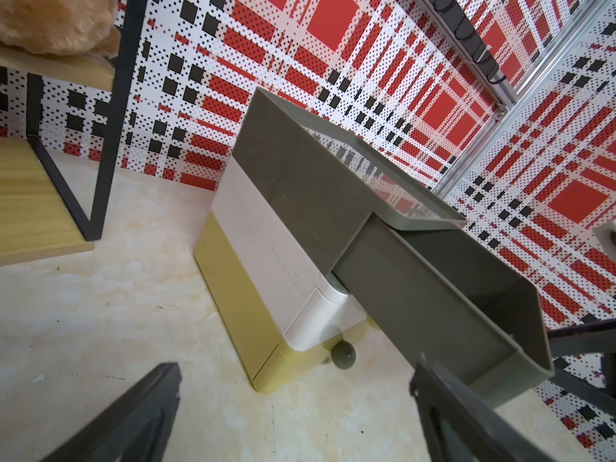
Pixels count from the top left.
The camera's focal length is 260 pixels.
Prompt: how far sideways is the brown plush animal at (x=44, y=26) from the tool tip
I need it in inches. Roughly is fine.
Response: 5 in to the left.

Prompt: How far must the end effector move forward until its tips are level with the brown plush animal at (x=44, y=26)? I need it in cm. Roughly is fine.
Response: 11 cm.

